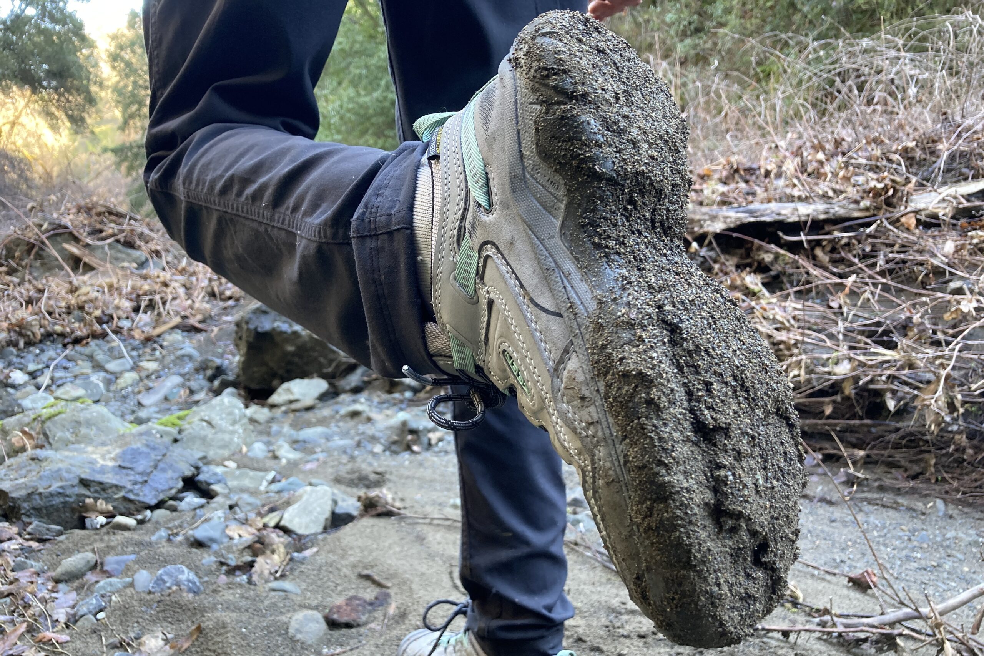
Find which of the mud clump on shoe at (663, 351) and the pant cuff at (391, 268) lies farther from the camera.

The pant cuff.

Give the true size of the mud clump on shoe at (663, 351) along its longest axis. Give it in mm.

321 millimetres.

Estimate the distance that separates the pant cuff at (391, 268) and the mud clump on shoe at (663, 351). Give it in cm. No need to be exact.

16 centimetres.

